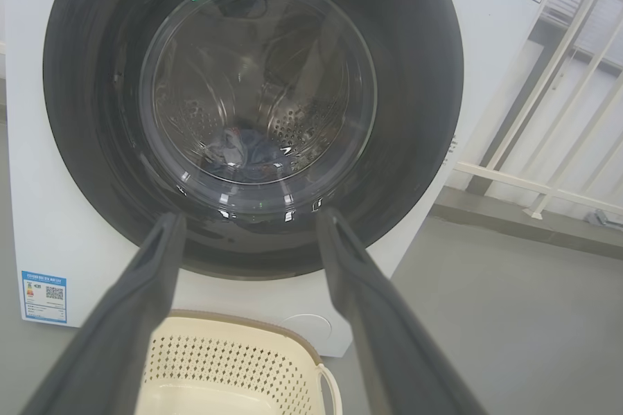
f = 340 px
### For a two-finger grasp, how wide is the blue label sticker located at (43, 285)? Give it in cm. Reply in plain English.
I'd estimate 6.8 cm.

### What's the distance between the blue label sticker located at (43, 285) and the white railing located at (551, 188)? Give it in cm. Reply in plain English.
208.9 cm

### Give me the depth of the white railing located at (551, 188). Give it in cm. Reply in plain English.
Estimated at 162.0 cm.

